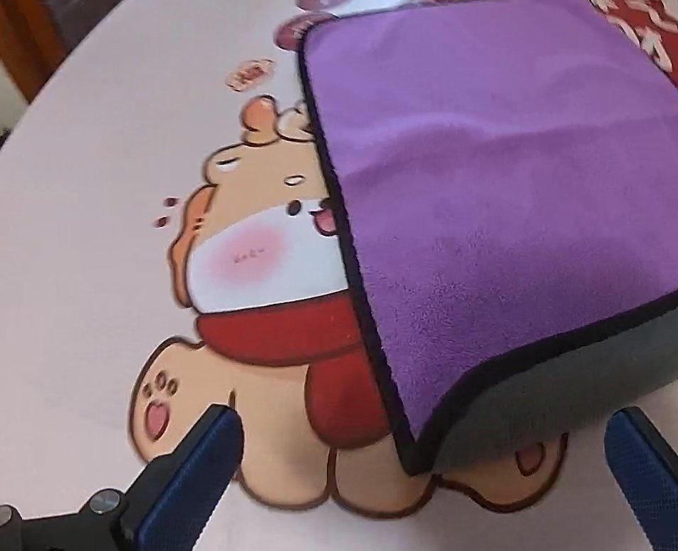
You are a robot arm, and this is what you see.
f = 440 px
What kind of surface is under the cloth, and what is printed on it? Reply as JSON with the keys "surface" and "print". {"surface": "pale tabletop or table cover", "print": "cartoon animal wearing a red scarf"}
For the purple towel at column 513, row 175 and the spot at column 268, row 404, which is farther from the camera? The purple towel at column 513, row 175.
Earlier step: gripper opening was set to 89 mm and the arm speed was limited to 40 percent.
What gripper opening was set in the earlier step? The gripper opening was set to 89 mm.
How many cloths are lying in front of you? There is one cloth in front of you.
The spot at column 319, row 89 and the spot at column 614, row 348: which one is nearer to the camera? The spot at column 614, row 348.
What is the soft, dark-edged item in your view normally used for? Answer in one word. Cleaning
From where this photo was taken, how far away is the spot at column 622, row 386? 15 cm.
